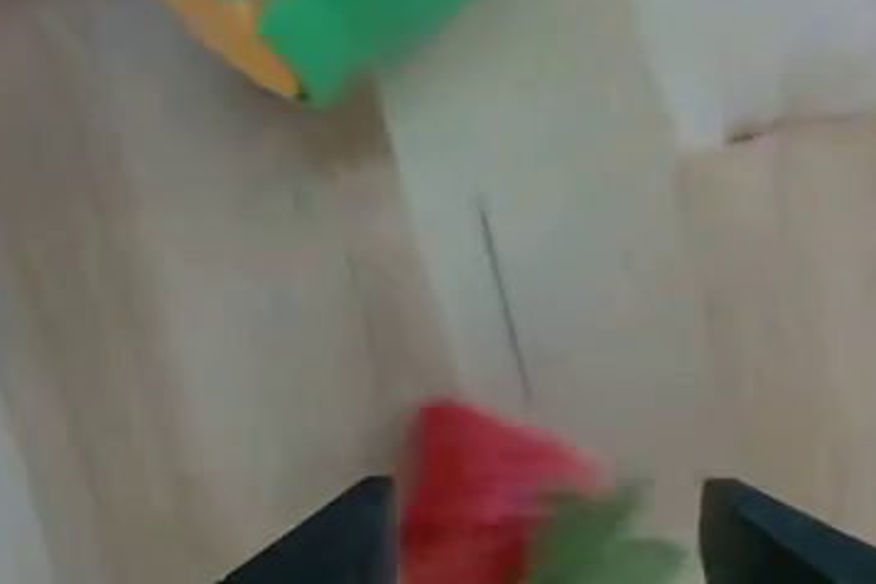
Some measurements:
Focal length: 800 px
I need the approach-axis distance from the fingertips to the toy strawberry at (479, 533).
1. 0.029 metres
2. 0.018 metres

2

